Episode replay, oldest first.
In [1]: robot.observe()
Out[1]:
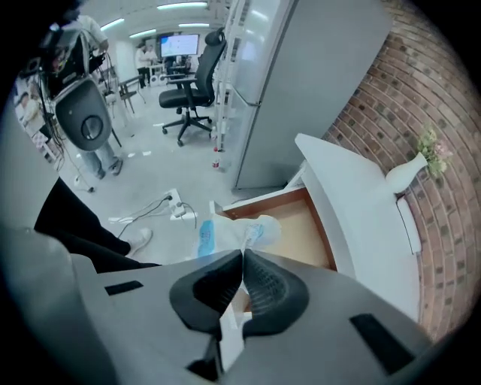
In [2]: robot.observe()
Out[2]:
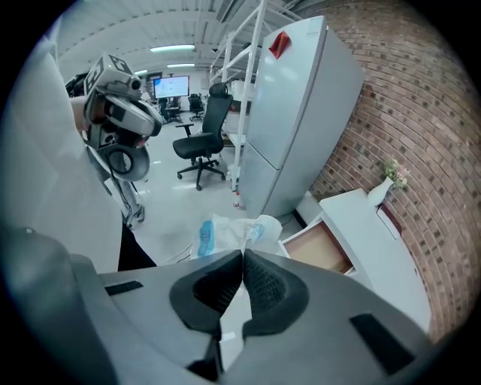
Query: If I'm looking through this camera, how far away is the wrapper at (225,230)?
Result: 0.136 meters
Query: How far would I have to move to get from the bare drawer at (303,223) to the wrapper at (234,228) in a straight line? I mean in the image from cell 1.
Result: 0.370 meters
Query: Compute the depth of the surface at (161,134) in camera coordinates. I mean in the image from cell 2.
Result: 2.982 meters
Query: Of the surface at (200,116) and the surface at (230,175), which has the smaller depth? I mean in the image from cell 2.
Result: The surface at (230,175)
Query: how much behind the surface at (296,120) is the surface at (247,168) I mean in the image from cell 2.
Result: 0.663 meters
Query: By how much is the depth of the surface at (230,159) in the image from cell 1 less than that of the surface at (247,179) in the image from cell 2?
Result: 0.264 meters
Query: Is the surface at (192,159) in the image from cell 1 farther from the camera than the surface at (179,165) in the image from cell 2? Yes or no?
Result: No
